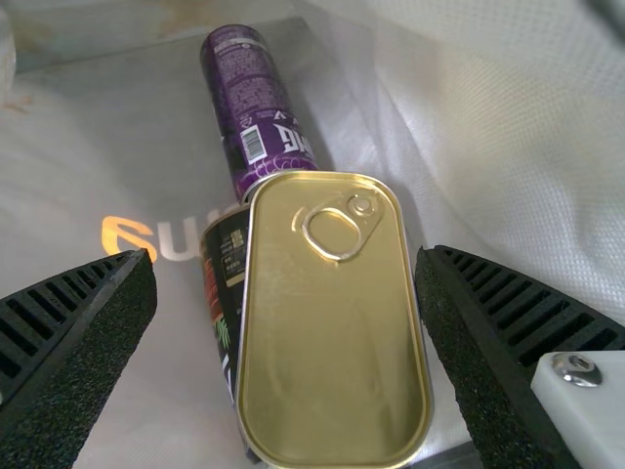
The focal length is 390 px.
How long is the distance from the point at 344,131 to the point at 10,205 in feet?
0.840

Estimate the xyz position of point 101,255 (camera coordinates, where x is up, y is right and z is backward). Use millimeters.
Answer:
(-15, -144, -259)

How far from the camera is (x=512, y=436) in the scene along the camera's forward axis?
0.062 m

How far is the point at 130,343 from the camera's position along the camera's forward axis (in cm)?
9.9

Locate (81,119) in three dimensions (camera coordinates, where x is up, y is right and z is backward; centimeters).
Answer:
(9.5, -19.2, -31.5)

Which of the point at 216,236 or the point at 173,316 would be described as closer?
the point at 216,236

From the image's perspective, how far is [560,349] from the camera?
70 mm

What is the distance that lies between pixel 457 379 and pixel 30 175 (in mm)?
333

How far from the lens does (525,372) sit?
0.067 m

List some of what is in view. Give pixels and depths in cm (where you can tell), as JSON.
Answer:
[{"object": "dark printed container", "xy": [226, 284]}, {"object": "purple can", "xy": [257, 106], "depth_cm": 26.0}, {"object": "tin", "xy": [332, 342]}]

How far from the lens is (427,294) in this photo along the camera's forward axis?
0.108 meters

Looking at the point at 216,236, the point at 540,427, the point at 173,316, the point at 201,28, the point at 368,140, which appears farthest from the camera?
the point at 201,28

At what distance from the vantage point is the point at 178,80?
1.091 feet

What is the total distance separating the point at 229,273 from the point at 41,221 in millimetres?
181

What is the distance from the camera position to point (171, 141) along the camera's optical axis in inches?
11.84

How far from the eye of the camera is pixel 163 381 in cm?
22.5

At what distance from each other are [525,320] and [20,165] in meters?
0.355

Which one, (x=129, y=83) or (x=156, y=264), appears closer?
(x=156, y=264)
